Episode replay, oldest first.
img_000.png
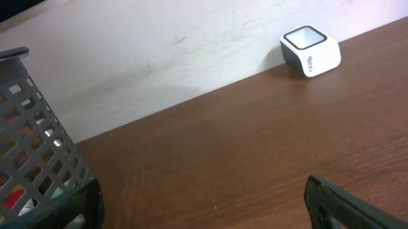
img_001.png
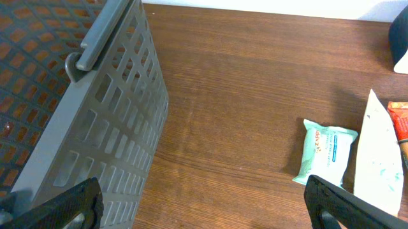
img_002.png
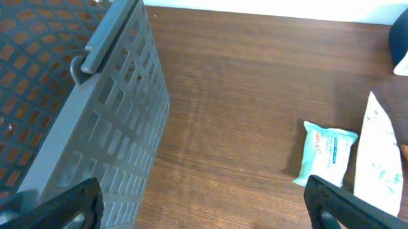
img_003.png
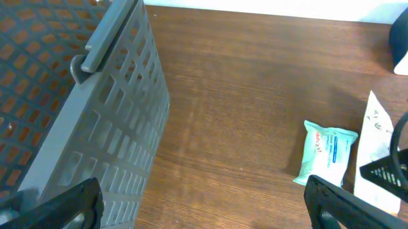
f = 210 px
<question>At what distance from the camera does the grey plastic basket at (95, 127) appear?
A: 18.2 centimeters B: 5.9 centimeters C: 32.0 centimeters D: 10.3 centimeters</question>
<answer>A: 18.2 centimeters</answer>
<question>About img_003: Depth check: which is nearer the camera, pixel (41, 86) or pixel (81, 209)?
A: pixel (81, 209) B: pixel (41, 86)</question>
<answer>A: pixel (81, 209)</answer>
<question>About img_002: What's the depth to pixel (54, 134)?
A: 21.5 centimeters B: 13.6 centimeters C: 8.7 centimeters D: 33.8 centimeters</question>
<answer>B: 13.6 centimeters</answer>
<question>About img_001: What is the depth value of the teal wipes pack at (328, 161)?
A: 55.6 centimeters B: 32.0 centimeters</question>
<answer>B: 32.0 centimeters</answer>
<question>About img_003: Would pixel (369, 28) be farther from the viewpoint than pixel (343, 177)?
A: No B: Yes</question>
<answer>B: Yes</answer>
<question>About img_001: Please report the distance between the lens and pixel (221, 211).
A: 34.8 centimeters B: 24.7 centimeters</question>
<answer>A: 34.8 centimeters</answer>
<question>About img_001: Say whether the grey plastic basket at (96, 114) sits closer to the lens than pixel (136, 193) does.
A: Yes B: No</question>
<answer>A: Yes</answer>
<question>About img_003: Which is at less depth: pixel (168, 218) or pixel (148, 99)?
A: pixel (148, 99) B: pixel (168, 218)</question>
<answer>A: pixel (148, 99)</answer>
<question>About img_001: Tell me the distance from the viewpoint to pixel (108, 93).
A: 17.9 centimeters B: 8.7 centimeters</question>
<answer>A: 17.9 centimeters</answer>
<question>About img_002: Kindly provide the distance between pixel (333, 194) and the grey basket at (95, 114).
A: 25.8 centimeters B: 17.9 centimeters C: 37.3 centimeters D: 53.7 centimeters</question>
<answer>B: 17.9 centimeters</answer>
